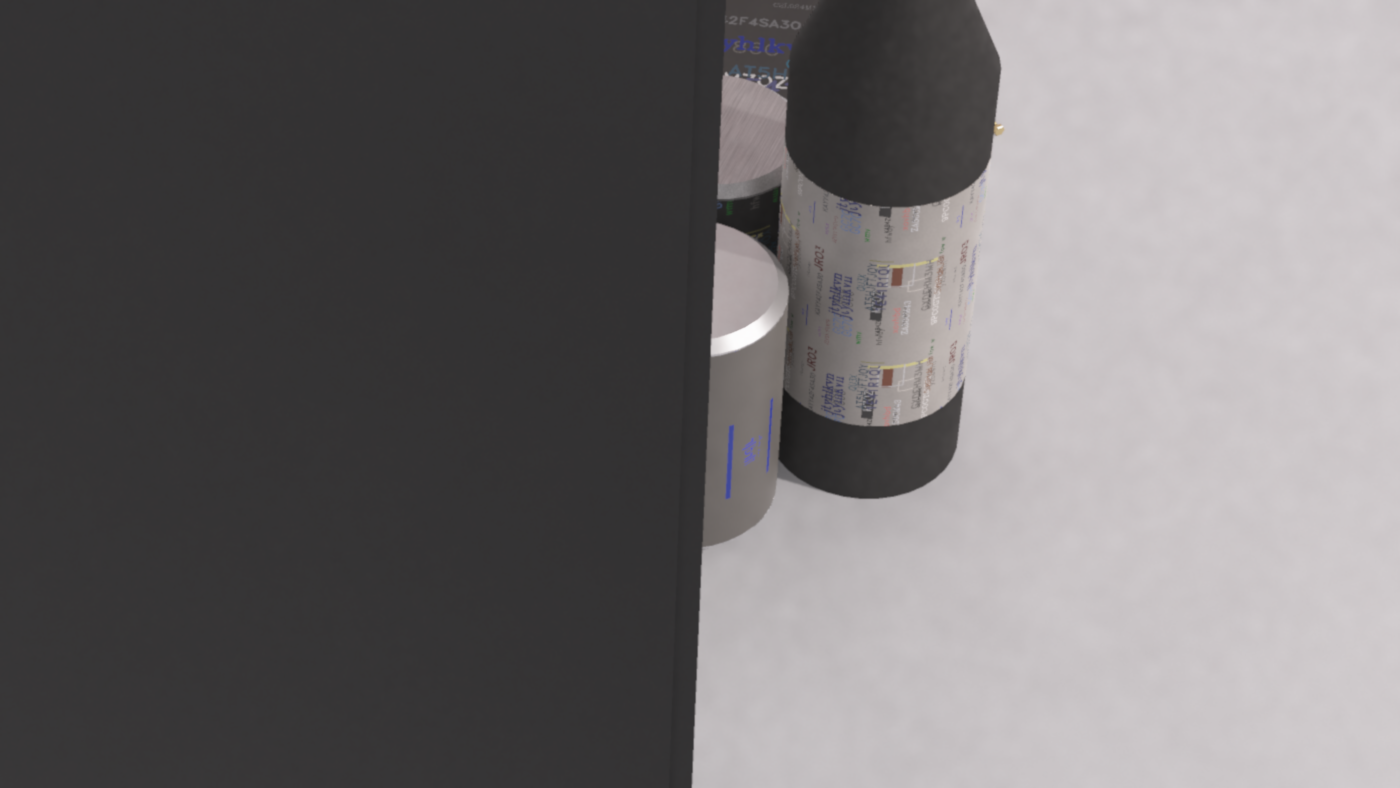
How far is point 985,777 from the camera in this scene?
1196mm

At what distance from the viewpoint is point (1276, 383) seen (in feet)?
4.421

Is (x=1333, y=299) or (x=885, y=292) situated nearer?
(x=885, y=292)

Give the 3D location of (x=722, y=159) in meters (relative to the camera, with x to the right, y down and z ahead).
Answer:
(0.009, -0.089, 1.268)

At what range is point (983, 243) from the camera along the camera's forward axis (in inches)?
55.26

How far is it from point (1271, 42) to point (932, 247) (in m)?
0.364

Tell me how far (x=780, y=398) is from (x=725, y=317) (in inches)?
2.28

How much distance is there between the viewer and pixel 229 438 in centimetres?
71.5

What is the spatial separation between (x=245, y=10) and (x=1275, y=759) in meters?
0.674

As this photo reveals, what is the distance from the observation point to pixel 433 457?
2.367ft

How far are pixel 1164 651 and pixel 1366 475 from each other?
5.12 inches

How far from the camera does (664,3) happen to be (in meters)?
0.638

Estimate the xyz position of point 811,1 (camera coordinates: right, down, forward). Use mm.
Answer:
(50, -174, 1477)

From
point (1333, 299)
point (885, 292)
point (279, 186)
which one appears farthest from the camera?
point (1333, 299)

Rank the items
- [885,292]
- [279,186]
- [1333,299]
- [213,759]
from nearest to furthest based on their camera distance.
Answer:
[279,186] < [213,759] < [885,292] < [1333,299]

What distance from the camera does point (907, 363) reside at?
124.5 centimetres

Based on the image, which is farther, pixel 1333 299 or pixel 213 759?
pixel 1333 299

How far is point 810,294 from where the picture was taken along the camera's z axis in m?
1.233

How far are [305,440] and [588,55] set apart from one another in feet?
0.398

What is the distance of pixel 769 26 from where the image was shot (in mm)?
1463

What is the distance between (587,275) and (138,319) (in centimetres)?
9.4

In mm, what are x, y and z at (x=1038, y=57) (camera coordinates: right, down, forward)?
(152, -151, 1495)
